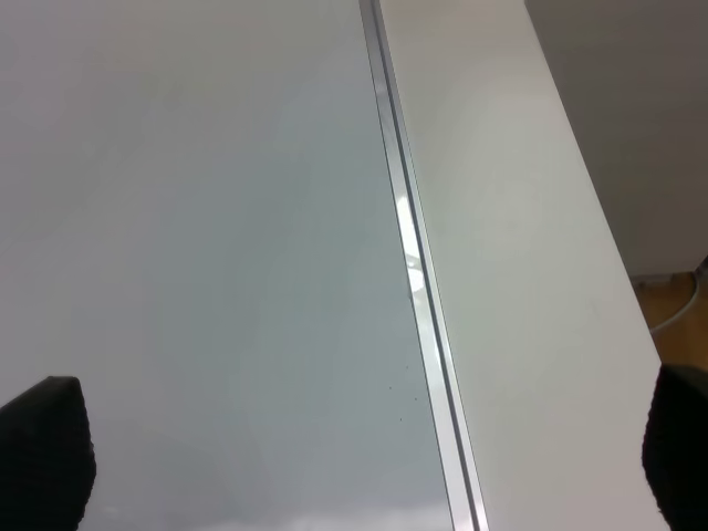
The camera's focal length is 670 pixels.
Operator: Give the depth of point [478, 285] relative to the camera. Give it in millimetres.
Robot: Depth: 431 mm.
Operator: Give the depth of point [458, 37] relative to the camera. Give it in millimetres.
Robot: Depth: 592 mm.
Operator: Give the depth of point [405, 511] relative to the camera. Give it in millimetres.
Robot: Depth: 342 mm.
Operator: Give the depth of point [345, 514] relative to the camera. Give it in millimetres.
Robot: Depth: 338 mm.
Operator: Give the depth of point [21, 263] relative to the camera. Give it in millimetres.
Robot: Depth: 412 mm.
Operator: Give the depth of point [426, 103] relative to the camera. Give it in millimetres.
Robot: Depth: 533 mm.
